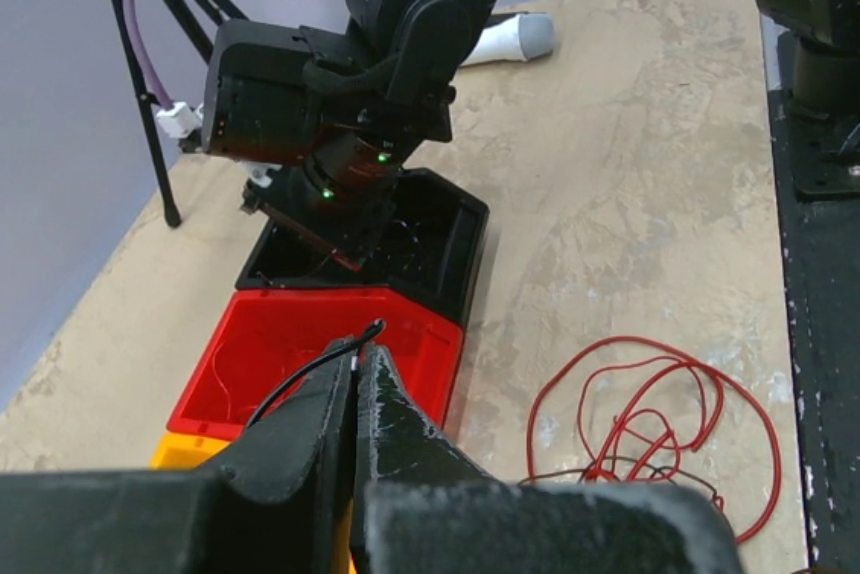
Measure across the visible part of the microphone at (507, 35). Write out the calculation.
True size ~ 4.8 cm
Edge pixels: (506, 14), (510, 59)
Size in the image = sqrt((510 - 506)**2 + (59 - 14)**2) = 45 px
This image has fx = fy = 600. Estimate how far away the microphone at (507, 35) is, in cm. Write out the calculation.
Depth = focal length * true size / size in the image = 600 * 4.8 / 45 = 64.0 cm
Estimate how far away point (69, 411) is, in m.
0.579
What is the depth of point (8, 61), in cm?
66.6
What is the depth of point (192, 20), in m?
0.618
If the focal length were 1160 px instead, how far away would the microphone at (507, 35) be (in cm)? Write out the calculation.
Depth = focal length * true size / size in the image = 1160 * 4.8 / 45 = 123.7 cm
